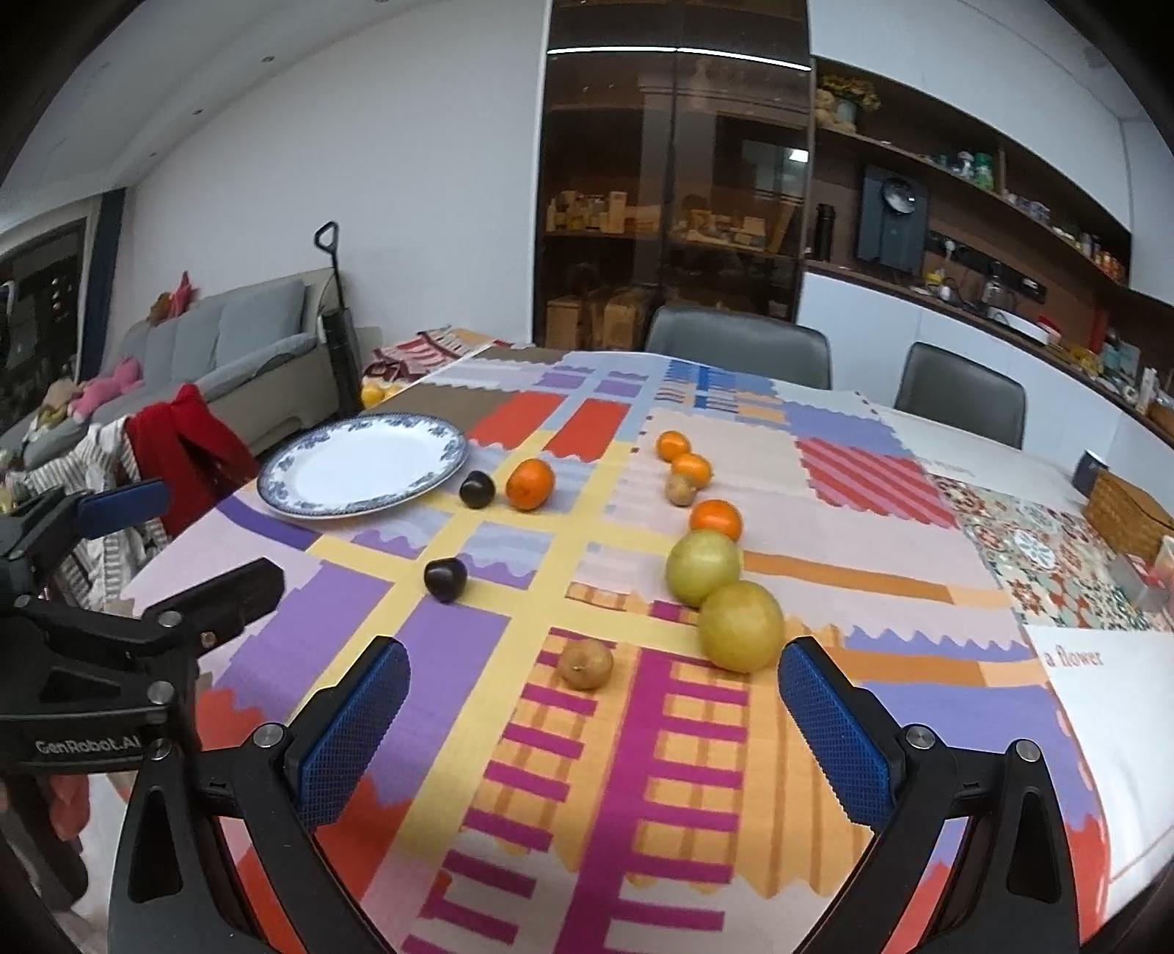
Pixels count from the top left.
The small brown fruit near (584, 665) has a width of 1.1 inches.
In the depth comparison of the blue-rimmed white plate near (364, 474) and the small brown fruit near (584, 665), the closer one is the small brown fruit.
The vector from the small brown fruit near (584, 665) to the blue-rimmed white plate near (364, 474) has a length of 11.8 inches.
